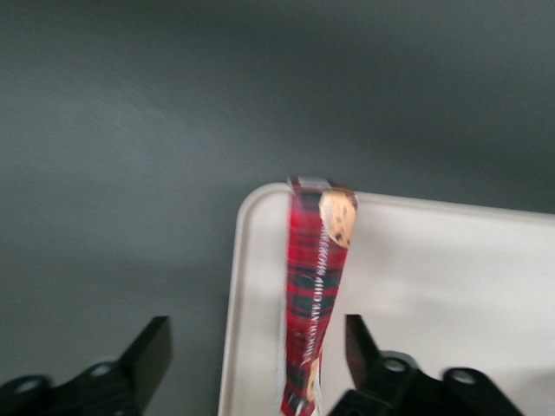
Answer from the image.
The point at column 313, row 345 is 97 mm above the table.
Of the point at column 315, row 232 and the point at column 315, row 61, the point at column 315, row 61 is lower.
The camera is 286 mm above the table.
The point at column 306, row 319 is 102 mm above the table.
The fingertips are 129 mm off the table.
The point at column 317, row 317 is 102 mm above the table.
